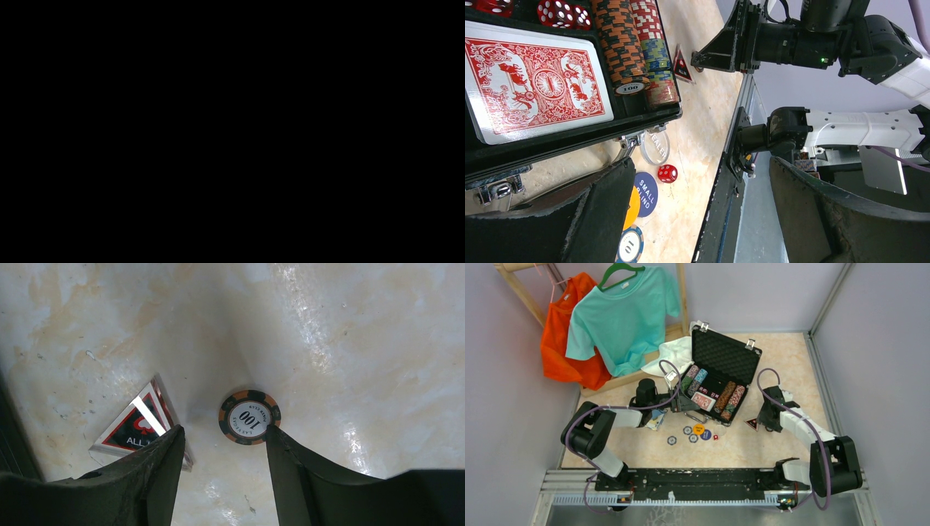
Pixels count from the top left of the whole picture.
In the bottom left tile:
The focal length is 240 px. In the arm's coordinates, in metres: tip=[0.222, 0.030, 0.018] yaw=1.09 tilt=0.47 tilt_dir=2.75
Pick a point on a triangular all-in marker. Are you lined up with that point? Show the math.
Triangular all-in marker: at (140, 422)
Spot straight below the gripper: (226, 422)
Gap right in the picture ≈ -0.056 m
Gap up in the picture ≈ 0.000 m
Picture right, in the arm's axes = (cos(yaw), sin(yaw)) = (cos(1.09), sin(1.09)) = (0.462, 0.887)
Picture up, in the arm's axes = (-sin(yaw), cos(yaw)) = (-0.887, 0.462)
Move = gap right * picture right + gap up * picture up = -0.056 * (0.462, 0.887) + 0.000 * (-0.887, 0.462) = (-0.026, -0.050) m
Target = tip + move = (0.222, 0.030) + (-0.026, -0.050) = (0.196, -0.020) m
Length of the move = sqrt((-0.026)^2 + (-0.050)^2) = 0.056 m
Lined up (within 0.02 m)? 0.056 >= 0.02, so no
